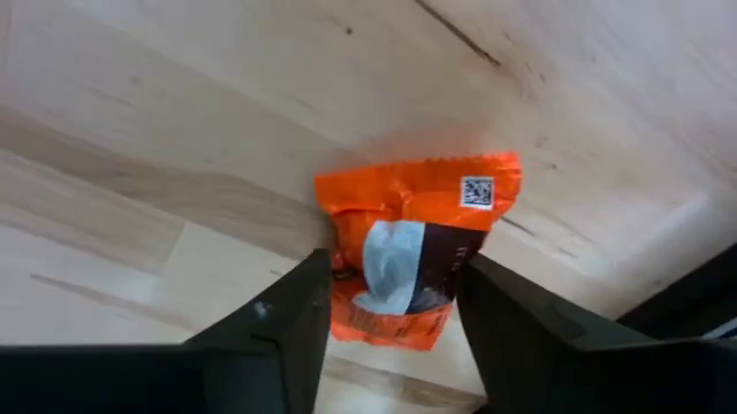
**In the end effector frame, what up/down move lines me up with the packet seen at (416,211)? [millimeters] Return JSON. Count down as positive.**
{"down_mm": -23}

